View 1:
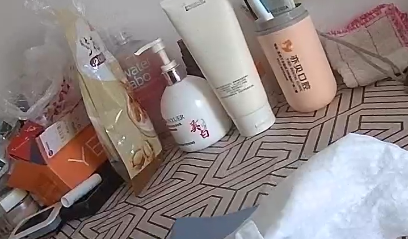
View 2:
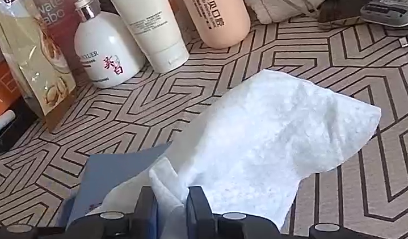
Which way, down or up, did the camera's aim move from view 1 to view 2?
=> down
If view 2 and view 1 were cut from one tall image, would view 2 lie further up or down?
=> down
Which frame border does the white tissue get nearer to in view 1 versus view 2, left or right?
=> right
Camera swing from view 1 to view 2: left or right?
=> right
